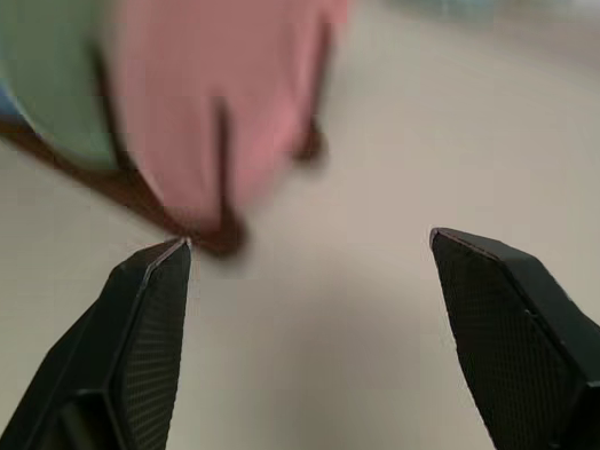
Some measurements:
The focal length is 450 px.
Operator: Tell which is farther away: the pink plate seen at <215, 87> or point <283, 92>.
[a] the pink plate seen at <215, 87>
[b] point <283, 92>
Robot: b
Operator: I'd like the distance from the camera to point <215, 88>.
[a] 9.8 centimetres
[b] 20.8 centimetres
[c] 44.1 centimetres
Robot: b
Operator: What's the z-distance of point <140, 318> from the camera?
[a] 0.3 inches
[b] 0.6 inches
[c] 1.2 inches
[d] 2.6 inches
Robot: d
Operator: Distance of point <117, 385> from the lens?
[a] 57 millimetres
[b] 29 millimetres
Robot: a
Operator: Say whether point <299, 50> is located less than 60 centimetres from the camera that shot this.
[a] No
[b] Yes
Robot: b
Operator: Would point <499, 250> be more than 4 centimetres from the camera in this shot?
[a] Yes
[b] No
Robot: a
